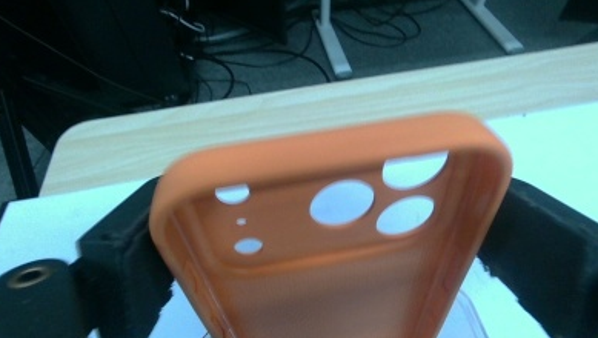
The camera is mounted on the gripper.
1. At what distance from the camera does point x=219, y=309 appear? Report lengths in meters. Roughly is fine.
I'd say 0.09 m.
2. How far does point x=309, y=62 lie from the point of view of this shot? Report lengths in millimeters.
Approximately 1421 mm.
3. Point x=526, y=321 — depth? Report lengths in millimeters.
183 mm.
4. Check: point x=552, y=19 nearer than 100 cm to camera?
no
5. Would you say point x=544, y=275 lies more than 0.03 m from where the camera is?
yes
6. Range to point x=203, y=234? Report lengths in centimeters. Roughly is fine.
Around 7 cm.
